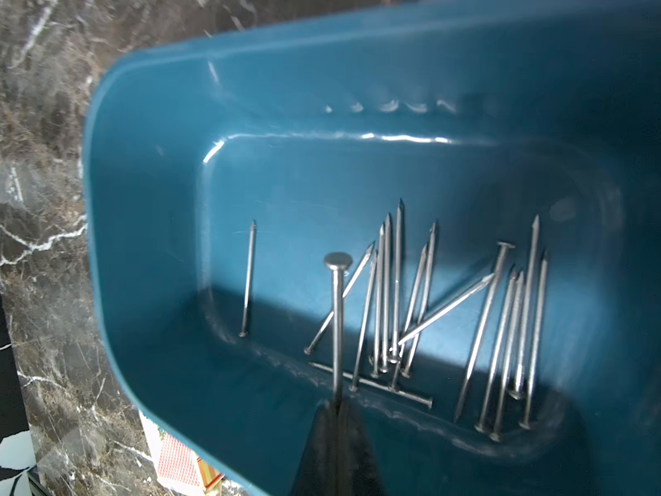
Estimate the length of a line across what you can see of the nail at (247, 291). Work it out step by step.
Real span ≈ 7.5 cm
Opposite edges: (243, 336), (255, 222)
Span in the image = sqrt((255 - 243)^2 + (336 - 222)^2) = 115 px
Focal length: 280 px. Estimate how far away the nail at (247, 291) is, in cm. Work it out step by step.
Depth = focal length * real span / span in the image = 280 * 7.5 / 115 = 18.3 cm
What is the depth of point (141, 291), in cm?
17.1
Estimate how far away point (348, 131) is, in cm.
14.0
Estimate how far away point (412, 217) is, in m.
0.135
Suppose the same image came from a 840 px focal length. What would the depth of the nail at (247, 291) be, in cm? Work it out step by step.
Depth = focal length * real span / span in the image = 840 * 7.5 / 115 = 54.8 cm
